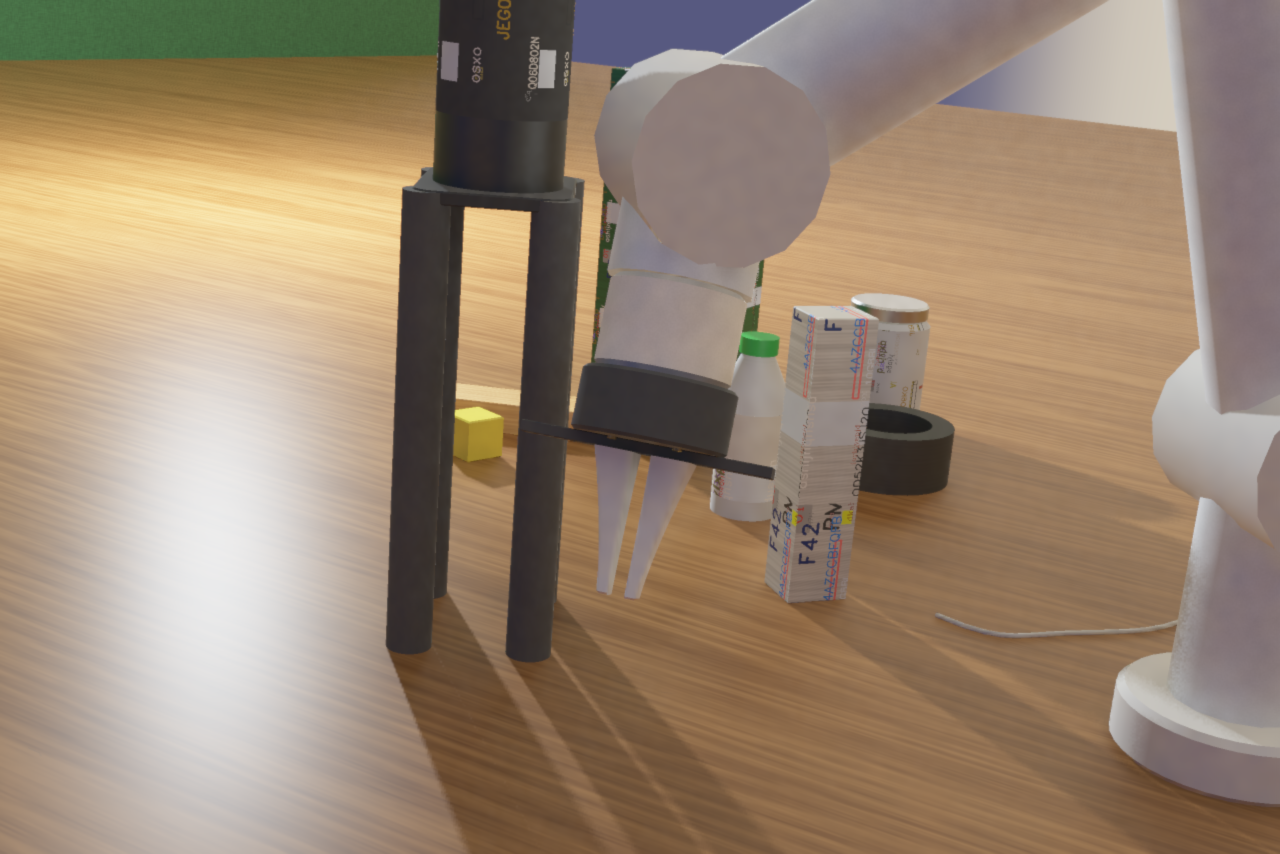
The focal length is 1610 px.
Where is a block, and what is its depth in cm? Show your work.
Location: (477, 434)
Edges: (477, 460), (479, 407)
Apparent size = √((479 - 477)² + (460 - 407)²) = 53 px
Actual size ≈ 4.5 cm
Depth = focal length × actual size / apparent size = 1610 × 4.5 / 53 = 136.7 cm
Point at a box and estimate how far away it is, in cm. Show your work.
Location: (820, 452)
Edges: (805, 601), (836, 306)
Apparent size = √((836 - 805)² + (601 - 306)²) = 297 px
Actual size ≈ 20.1 cm
Depth = focal length × actual size / apparent size = 1610 × 20.1 / 297 = 109.0 cm
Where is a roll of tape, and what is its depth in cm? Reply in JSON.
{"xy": [905, 453], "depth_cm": 132.6}
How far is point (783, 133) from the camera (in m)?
0.779
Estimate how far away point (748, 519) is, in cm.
124.4
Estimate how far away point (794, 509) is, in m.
1.073
